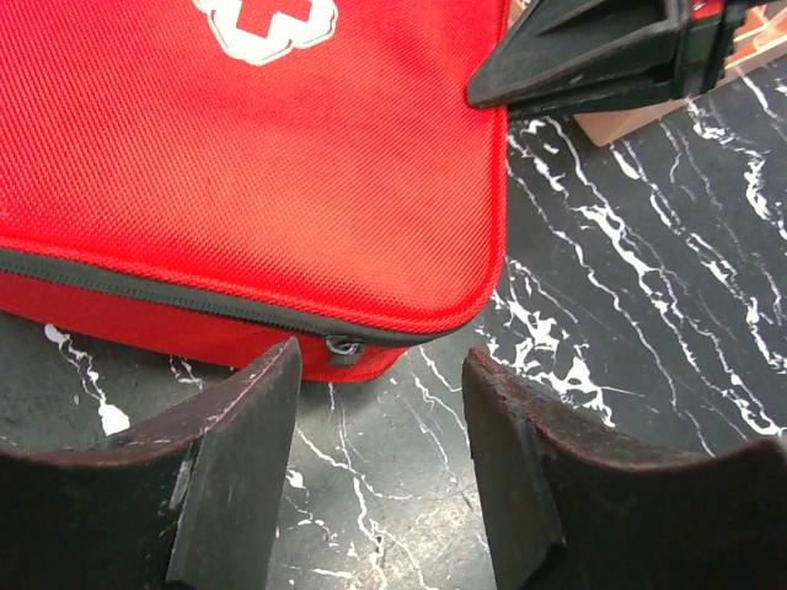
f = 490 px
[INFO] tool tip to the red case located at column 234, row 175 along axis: 0.050 m
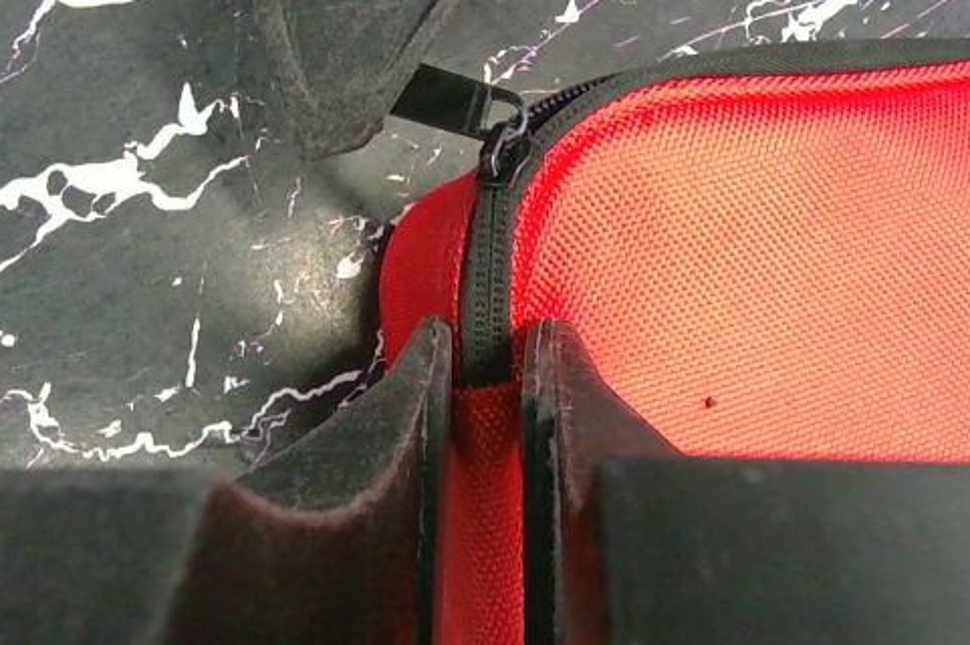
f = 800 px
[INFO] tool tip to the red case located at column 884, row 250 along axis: 0.021 m
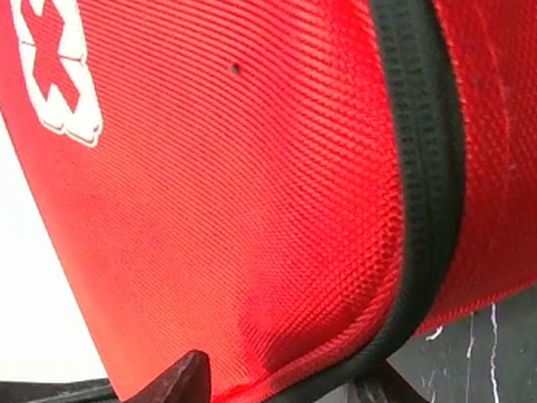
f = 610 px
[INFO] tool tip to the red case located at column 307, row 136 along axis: 0.010 m
